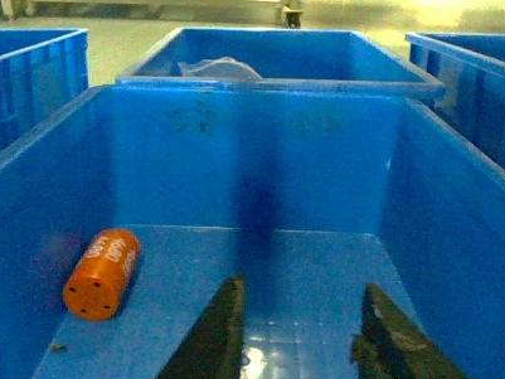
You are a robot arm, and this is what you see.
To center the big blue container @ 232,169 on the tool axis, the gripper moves 2.2 cm left and 19.2 cm down.
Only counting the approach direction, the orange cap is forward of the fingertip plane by 22.0 cm.
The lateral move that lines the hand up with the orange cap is 12.4 cm left.
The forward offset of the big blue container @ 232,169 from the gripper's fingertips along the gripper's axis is 38.4 cm.
